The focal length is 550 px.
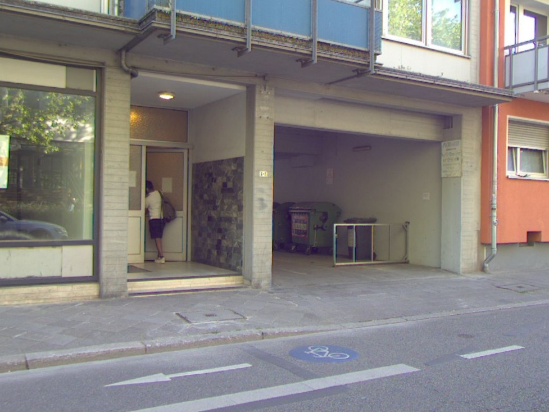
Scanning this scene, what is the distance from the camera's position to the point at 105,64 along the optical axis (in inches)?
317

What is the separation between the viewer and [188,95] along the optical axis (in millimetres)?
10555

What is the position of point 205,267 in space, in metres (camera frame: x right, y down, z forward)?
(-1.23, 1.06, 9.85)

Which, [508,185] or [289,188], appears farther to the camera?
[289,188]

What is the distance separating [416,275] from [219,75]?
5521 millimetres

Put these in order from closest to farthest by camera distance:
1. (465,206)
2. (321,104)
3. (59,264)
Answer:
(59,264) < (321,104) < (465,206)

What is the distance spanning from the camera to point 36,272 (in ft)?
25.1

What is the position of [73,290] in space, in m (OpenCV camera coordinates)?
(-2.93, 1.18, 7.94)

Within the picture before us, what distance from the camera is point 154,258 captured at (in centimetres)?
1098

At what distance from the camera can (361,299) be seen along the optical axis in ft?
28.9

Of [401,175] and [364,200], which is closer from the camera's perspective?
[401,175]

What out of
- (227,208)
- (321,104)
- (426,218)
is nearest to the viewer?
(227,208)

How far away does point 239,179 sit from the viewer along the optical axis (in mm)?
9576

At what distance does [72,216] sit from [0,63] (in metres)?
2.60

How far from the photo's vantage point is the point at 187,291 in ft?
28.0

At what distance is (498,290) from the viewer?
10213mm

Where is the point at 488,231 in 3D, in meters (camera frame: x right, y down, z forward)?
(4.67, 0.55, 12.35)

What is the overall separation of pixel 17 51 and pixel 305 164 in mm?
10851

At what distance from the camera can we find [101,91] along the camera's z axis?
802 centimetres

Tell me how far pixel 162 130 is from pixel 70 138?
2342 mm

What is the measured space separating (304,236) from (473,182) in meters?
4.79

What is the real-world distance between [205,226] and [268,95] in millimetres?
2813
